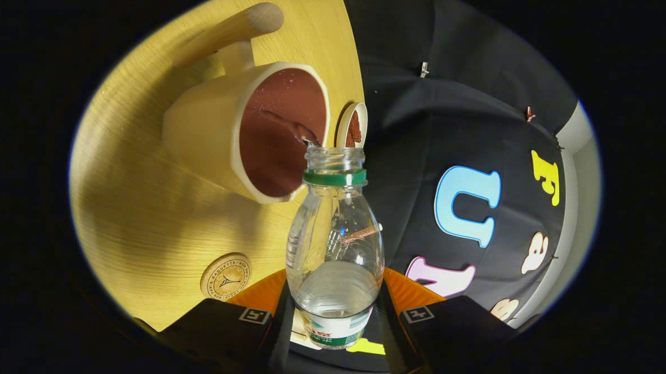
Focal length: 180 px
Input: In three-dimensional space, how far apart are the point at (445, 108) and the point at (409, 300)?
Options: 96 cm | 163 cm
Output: 96 cm
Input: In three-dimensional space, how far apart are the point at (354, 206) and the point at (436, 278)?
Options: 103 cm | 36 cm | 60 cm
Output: 60 cm
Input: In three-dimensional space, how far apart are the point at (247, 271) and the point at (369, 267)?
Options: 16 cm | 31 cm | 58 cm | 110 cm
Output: 16 cm
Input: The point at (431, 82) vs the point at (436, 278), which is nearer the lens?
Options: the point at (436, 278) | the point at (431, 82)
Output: the point at (436, 278)
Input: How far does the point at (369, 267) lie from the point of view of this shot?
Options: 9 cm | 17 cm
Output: 9 cm
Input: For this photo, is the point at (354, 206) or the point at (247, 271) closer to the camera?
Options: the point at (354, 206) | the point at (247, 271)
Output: the point at (354, 206)
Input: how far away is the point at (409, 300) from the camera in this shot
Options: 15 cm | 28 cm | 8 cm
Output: 8 cm
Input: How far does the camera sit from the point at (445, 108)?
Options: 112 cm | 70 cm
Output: 70 cm
